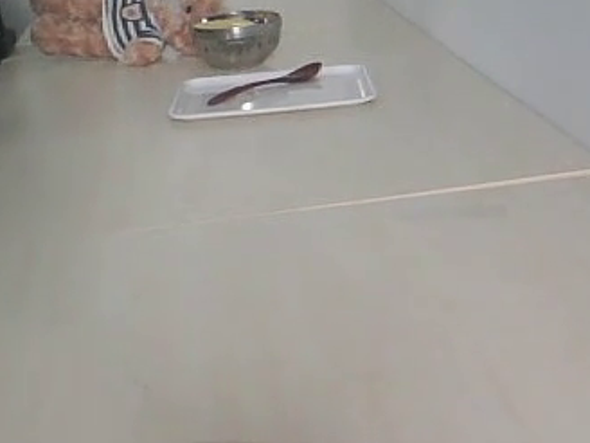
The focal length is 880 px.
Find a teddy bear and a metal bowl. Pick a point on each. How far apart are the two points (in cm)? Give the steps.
Teddy bear: at (110, 18), depth ≈ 151.2 cm
Metal bowl: at (236, 36), depth ≈ 136.9 cm
Gap across the image ≈ 23.6 cm
Depth gap = 151.2 - 136.9 = 14.3 cm
Total distance = sqrt(gap across the image^2 + depth gap^2) = sqrt(23.6^2 + 14.3^2) = 27.6 cm
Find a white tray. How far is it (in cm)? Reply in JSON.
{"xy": [335, 92], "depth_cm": 117.4}
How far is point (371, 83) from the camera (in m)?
1.208
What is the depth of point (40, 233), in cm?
83.3
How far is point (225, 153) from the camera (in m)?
1.000
